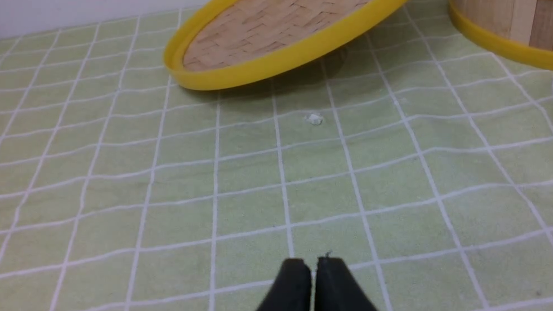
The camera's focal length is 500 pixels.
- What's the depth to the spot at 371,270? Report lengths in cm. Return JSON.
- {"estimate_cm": 27.9}
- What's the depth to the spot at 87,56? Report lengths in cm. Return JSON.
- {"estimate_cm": 54.7}
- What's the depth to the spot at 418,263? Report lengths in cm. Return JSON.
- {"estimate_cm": 27.7}
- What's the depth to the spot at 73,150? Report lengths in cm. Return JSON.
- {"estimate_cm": 41.8}
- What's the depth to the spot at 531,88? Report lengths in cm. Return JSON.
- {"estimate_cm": 37.8}
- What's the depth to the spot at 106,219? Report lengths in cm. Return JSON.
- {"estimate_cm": 34.8}
